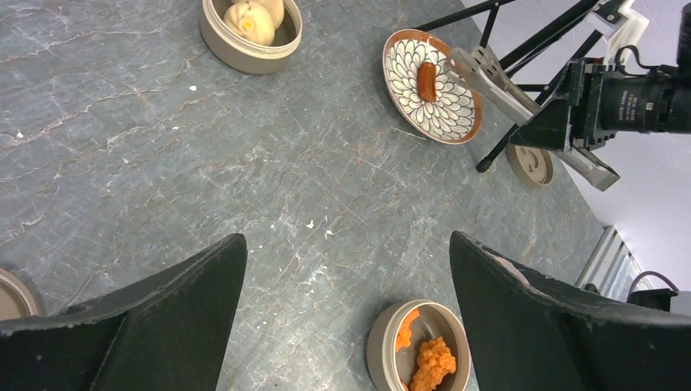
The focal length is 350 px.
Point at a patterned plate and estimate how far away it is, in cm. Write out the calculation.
Location: (447, 120)
Opposite edges: (395, 32), (464, 143)
Apparent size = sqrt((464 - 395)^2 + (143 - 32)^2) = 131 px
Actual size: about 20.7 cm
Distance from the camera = focal length * actual size / apparent size = 350 * 20.7 / 131 = 55.3 cm
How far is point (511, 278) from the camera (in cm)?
9.4
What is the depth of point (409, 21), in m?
0.64
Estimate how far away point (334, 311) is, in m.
0.39
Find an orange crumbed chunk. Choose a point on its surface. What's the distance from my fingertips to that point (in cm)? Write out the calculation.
Where the fingertips would meet: at (346, 240), depth: about 14.9 cm
Orange crumbed chunk: at (435, 358), depth: about 40.1 cm
Forward = object depth - fingertip depth = 40.1 - 14.9 = 25.2 cm
Right of the fingertips: about 9.9 cm
Down from the fingertips: about 16.7 cm
Straight-line distance = sqrt(forward^2 + right^2 + down^2) = sqrt(25.2^2 + 9.9^2 + 16.7^2) = 31.8 cm
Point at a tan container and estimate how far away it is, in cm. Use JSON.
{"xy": [255, 59], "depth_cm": 40.3}
